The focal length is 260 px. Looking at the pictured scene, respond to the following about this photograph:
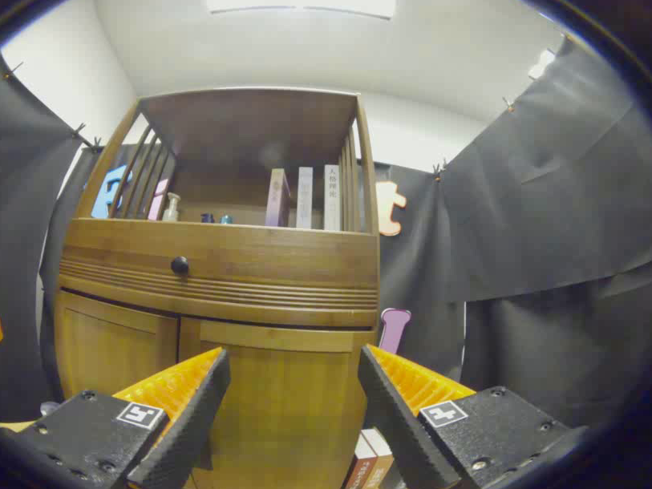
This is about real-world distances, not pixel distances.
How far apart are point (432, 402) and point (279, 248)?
268mm

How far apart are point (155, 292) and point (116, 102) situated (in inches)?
88.87

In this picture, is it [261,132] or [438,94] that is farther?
[438,94]

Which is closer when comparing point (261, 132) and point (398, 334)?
point (261, 132)

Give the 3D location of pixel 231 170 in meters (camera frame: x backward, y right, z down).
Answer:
(-0.722, -0.285, -0.262)

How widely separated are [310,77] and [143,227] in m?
2.170

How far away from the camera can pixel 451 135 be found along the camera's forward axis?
1909 mm

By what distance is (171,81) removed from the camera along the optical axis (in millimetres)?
1526

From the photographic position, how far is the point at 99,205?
0.656 meters

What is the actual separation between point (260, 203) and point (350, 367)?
556 millimetres

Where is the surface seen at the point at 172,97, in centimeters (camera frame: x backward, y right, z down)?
(-45.0, -36.0, -42.1)

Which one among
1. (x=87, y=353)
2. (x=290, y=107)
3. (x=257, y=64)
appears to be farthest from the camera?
(x=257, y=64)

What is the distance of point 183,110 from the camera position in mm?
495

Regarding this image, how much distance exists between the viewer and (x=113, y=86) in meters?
1.121

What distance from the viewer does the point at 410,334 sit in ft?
2.774

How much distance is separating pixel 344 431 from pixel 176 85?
8.866 feet

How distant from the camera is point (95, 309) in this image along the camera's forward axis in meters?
0.247

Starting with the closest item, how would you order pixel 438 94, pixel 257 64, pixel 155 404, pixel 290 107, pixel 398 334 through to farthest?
pixel 155 404 → pixel 290 107 → pixel 398 334 → pixel 257 64 → pixel 438 94

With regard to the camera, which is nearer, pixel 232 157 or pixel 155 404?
pixel 155 404

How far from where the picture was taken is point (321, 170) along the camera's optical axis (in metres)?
0.654

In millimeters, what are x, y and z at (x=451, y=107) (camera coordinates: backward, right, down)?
(-1976, 1303, -1524)

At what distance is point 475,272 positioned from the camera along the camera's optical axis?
30.12 inches

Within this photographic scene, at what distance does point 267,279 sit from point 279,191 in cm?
32.6
